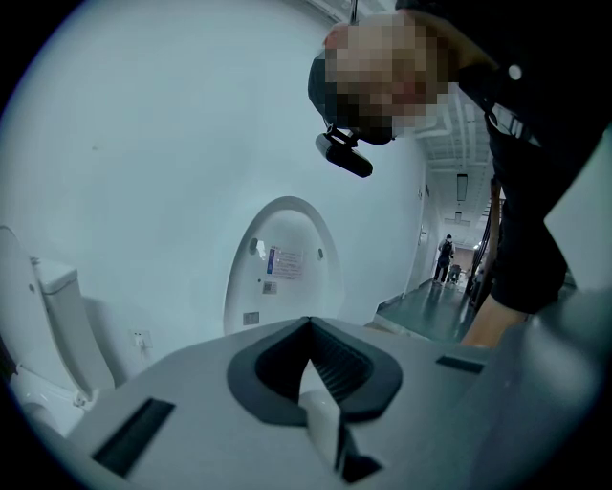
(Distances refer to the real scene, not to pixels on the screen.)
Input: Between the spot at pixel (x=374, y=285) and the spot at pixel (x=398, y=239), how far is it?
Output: roughly 51.4 centimeters
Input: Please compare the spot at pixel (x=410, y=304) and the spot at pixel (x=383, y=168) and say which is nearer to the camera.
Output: The spot at pixel (x=383, y=168) is nearer.
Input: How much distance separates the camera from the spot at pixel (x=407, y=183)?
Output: That's 118.9 centimeters.
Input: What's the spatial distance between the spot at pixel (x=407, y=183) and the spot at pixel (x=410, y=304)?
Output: It comes to 140.5 centimeters.
